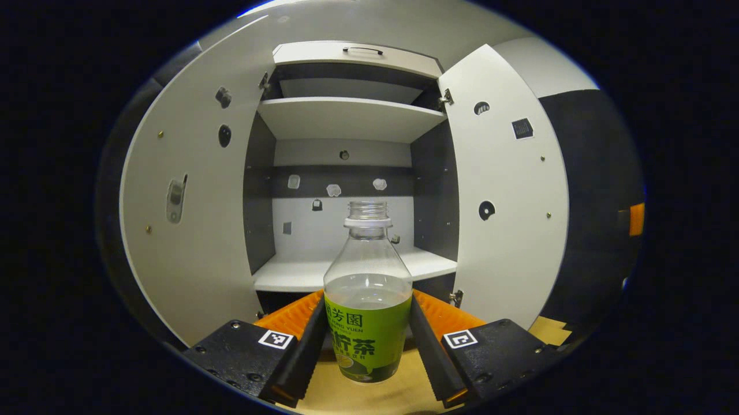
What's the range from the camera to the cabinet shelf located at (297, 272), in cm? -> Approx. 37.9cm.
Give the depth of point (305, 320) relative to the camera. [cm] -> Approx. 9.0cm.
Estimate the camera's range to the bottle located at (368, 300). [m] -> Approx. 0.095m.
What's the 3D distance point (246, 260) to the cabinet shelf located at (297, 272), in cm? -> Approx. 13.1cm.
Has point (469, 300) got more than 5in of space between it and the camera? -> Yes.
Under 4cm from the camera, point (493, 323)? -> No.
